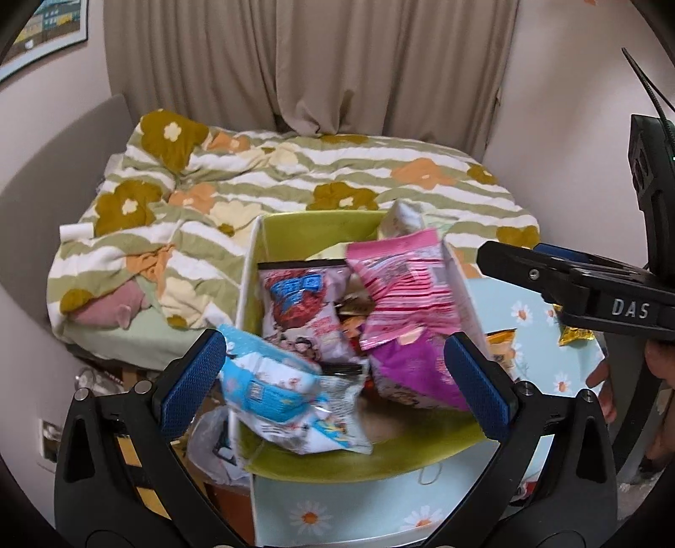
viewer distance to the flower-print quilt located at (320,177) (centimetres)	95.2
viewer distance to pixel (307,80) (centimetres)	101.8
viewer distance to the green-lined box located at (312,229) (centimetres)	35.6
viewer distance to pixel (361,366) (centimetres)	23.2
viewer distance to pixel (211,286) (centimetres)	55.8
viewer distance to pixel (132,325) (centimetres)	52.2
